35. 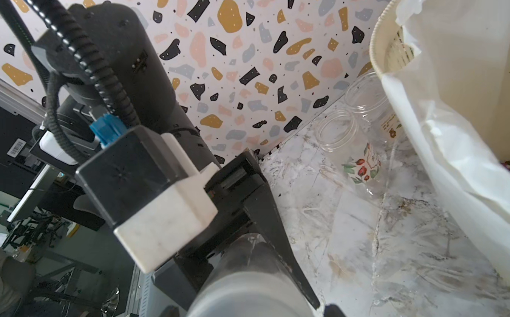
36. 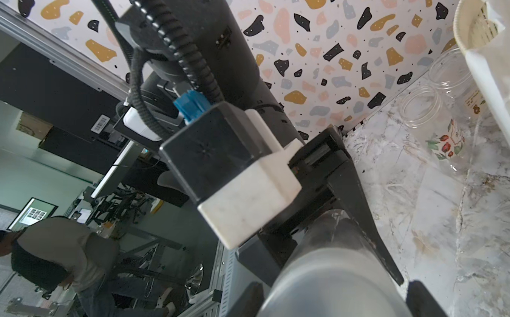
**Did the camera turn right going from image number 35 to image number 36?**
no

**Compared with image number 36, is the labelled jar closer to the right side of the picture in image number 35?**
no

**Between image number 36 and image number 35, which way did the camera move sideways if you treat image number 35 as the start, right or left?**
left

